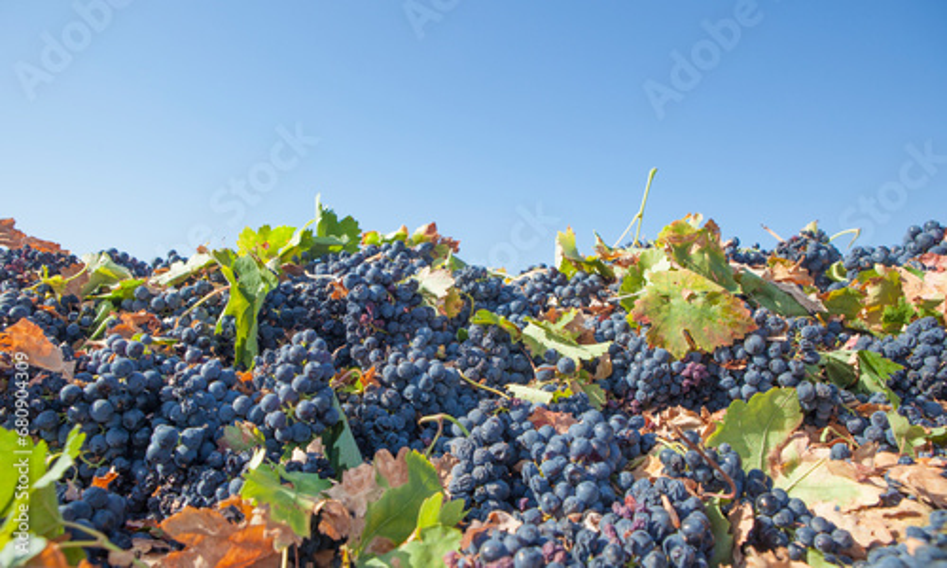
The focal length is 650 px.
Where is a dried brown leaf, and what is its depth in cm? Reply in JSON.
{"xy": [489, 525], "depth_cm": 40.9}
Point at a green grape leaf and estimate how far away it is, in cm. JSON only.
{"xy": [690, 313], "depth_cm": 64.2}
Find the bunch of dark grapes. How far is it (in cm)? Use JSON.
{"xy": [811, 254], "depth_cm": 81.6}
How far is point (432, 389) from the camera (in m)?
0.56
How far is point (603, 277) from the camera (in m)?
0.79
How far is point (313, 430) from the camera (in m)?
0.49
